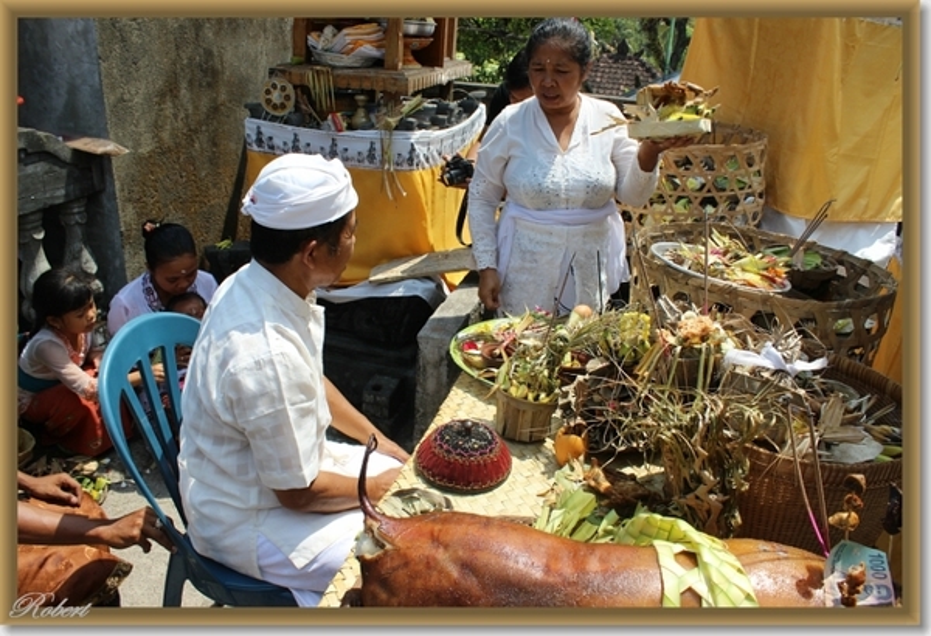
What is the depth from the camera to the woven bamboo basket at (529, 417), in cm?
264.5
